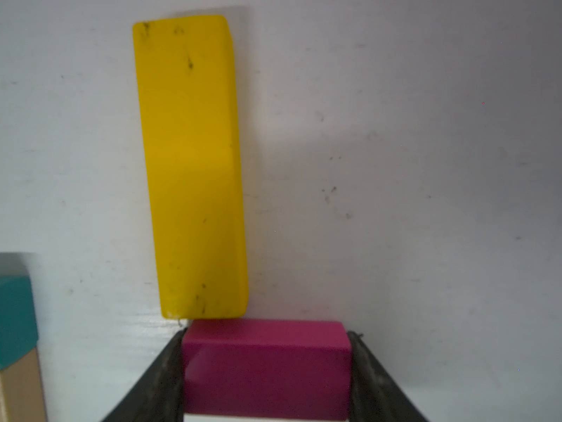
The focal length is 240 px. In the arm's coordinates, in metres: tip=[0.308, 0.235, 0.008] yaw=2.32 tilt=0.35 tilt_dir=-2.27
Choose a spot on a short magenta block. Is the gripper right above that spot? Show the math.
Short magenta block: at (267, 365)
Going straight down, the gripper lands at: (273, 346)
Error right in the picture ≈ -0.002 m
Error up in the picture ≈ 0.005 m (measured parallel to the ground, though from here the point appears below the landing spot)
Picture right, in the arm's axes = (cos(yaw), sin(yaw)) = (cos(2.32), sin(2.32)) = (-0.681, 0.732)
Picture up, in the arm's axes = (-sin(yaw), cos(yaw)) = (-0.732, -0.681)
Move = error right × picture right + error up × picture up = -0.002 × (-0.681, 0.732) + 0.005 × (-0.732, -0.681) = (-0.002, -0.005) m
New position = tip + move = (0.308, 0.235) + (-0.002, -0.005) = (0.306, 0.230) m
Distance to move = √((-0.002)² + (-0.005)²) = 0.005 m
Lined up (within 0.02 m)? 0.005 < 0.02, so yes
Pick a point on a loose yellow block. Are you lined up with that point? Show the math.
Loose yellow block: at (192, 164)
Going straight down, the gripper lands at: (273, 346)
Error right in the picture ≈ -0.026 m
Error up in the picture ≈ 0.066 m
Picture right, in the arm's axes = (cos(yaw), sin(yaw)) = (cos(2.32), sin(2.32)) = (-0.681, 0.732)
Picture up, in the arm's axes = (-sin(yaw), cos(yaw)) = (-0.732, -0.681)
Move = error right × picture right + error up × picture up = -0.026 × (-0.681, 0.732) + 0.066 × (-0.732, -0.681) = (-0.031, -0.064) m
New position = tip + move = (0.308, 0.235) + (-0.031, -0.064) = (0.277, 0.171) m
Distance to move = √((-0.031)² + (-0.064)²) = 0.071 m
Lined up (within 0.02 m)? 0.071 ≥ 0.02, so no
